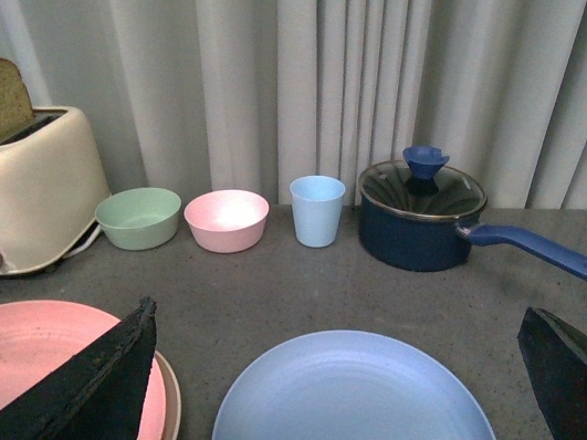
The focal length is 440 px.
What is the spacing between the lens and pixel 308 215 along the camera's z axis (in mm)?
591

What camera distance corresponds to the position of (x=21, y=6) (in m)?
0.566

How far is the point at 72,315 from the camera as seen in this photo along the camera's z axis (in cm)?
43.8

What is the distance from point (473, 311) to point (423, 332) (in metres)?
0.074

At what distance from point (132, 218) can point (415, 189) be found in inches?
16.39

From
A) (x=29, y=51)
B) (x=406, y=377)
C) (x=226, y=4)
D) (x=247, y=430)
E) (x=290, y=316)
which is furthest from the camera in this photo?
(x=29, y=51)

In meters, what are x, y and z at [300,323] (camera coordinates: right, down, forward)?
(0.007, 0.115, 0.490)

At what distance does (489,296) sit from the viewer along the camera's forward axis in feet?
1.739

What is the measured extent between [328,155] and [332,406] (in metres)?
0.394

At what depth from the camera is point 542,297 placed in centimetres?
52.8

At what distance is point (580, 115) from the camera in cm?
63.8

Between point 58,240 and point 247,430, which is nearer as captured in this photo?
point 247,430

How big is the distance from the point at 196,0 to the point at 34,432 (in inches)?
23.39

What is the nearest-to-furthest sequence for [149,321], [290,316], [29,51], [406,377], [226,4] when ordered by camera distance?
1. [149,321]
2. [406,377]
3. [290,316]
4. [226,4]
5. [29,51]

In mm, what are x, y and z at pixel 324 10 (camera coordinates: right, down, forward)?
(40, -268, 560)

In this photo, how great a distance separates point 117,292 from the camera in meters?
0.533

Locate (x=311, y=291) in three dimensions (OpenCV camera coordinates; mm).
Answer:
(22, 87, 538)

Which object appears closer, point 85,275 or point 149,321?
point 149,321

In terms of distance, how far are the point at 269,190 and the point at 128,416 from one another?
2.159 feet

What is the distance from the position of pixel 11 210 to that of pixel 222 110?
295 millimetres

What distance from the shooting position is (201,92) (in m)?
0.652

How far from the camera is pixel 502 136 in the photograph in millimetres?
688

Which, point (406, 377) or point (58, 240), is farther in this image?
point (58, 240)
